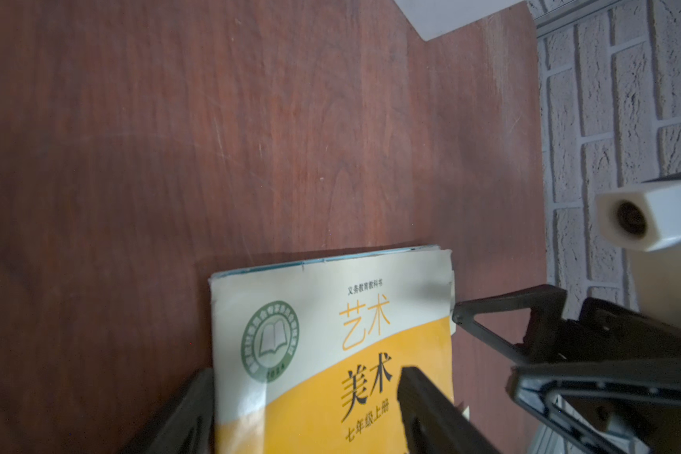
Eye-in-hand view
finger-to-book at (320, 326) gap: 3 cm
